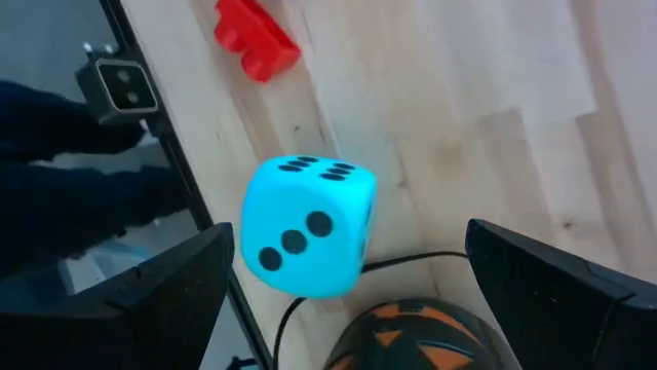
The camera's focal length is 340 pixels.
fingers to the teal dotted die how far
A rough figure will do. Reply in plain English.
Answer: 10 centimeters in a straight line.
